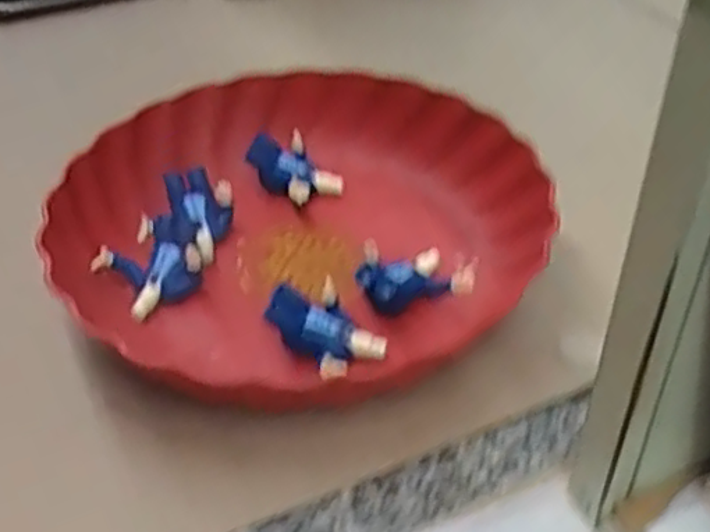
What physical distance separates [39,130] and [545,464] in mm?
717

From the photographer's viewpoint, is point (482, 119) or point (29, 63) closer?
point (482, 119)

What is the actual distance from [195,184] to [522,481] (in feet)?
0.781

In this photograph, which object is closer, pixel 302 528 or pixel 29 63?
pixel 302 528

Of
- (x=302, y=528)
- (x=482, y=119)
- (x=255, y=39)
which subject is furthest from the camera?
(x=255, y=39)

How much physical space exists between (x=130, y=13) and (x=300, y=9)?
14.0cm

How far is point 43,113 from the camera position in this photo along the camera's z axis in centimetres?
83.1

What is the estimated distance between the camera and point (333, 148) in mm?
506

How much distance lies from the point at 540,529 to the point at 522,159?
19.5cm

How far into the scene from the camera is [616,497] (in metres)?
0.307

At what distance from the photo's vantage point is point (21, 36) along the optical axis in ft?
2.328

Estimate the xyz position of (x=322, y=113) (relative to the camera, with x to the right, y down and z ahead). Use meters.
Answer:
(-0.020, -0.092, 0.506)

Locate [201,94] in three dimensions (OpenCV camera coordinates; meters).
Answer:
(-0.090, -0.100, 0.490)

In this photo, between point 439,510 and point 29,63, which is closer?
point 439,510

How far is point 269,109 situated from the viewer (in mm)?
507

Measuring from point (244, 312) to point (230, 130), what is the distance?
14.0cm

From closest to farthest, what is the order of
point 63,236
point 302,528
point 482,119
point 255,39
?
point 302,528
point 63,236
point 482,119
point 255,39

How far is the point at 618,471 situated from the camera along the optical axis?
0.297 m

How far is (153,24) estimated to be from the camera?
71.0 cm

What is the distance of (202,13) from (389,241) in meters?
0.351

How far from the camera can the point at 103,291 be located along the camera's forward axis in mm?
423

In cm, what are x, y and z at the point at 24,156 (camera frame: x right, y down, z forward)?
(-37.0, -12.2, 94.5)

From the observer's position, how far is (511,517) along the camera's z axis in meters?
0.324
